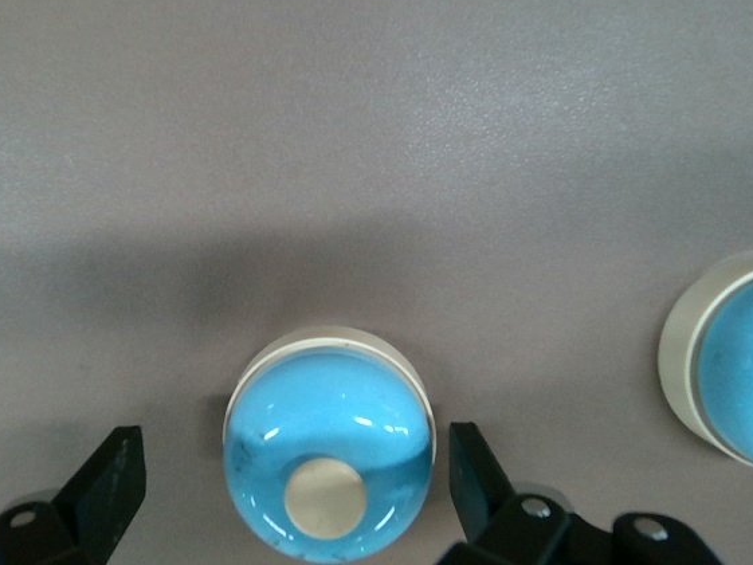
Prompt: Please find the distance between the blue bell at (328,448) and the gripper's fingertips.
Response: Approx. 3.6 cm.

